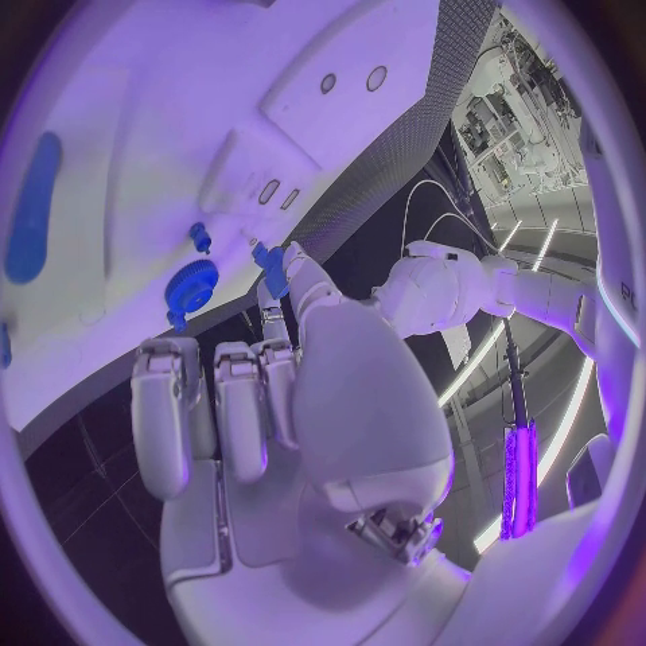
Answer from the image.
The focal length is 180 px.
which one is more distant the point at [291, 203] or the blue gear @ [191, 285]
the point at [291, 203]

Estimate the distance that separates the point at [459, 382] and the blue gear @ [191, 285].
265.9 cm

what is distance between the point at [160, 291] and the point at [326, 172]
20.7 cm

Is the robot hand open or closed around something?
Pinching a small object

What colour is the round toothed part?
Blue

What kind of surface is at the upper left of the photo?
It is a smooth, pale surface that looks white under purple-tinted light.

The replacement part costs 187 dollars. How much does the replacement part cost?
The replacement part costs 187 dollars.

